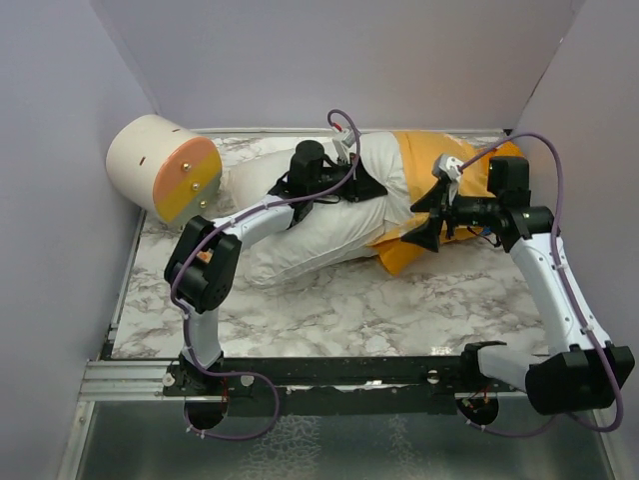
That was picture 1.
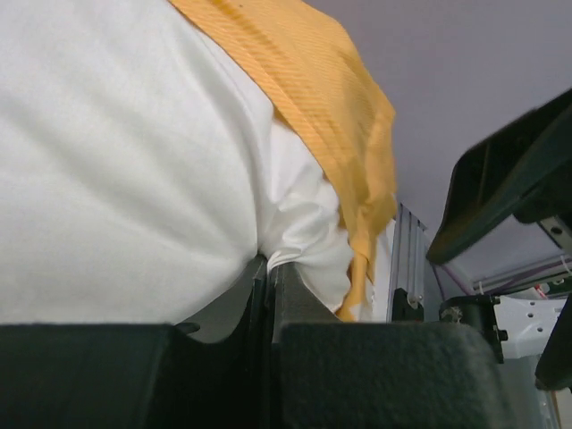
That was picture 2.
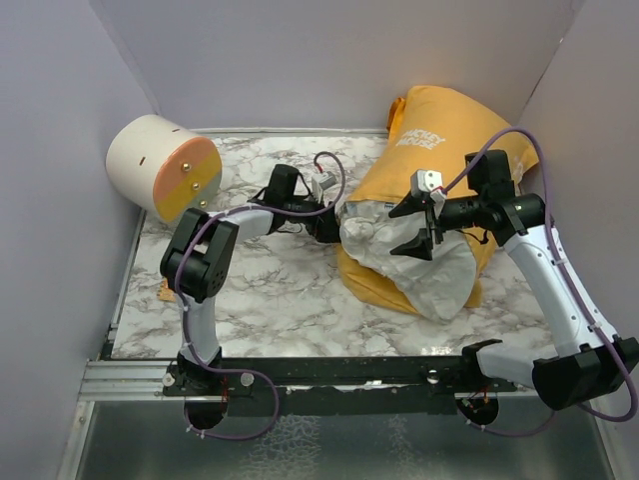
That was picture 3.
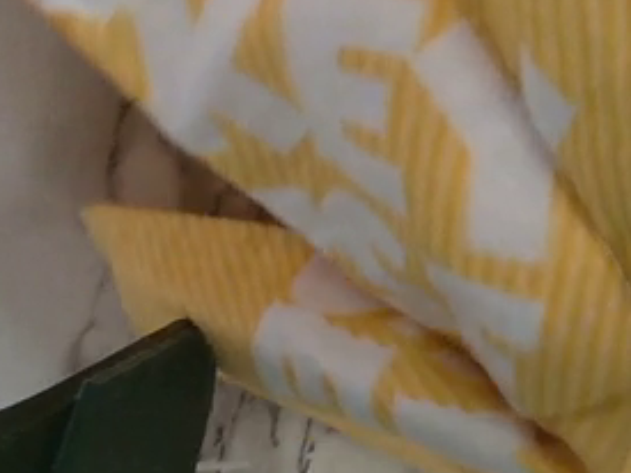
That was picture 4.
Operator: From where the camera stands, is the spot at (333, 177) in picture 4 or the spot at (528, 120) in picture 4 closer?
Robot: The spot at (528, 120) in picture 4.
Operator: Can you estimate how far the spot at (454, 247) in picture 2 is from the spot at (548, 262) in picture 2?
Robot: 709 mm.
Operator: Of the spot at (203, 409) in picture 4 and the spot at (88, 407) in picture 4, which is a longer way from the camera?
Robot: The spot at (203, 409) in picture 4.
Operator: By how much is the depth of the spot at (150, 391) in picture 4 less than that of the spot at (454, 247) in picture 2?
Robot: 47 mm.
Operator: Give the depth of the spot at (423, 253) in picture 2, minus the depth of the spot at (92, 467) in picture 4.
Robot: 606 mm.
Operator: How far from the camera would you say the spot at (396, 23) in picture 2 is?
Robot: 513 mm.
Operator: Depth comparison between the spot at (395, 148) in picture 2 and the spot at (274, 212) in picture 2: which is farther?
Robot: The spot at (395, 148) in picture 2.
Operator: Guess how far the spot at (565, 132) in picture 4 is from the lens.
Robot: 85 mm.
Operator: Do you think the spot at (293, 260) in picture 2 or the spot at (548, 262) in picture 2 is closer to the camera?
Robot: The spot at (293, 260) in picture 2.
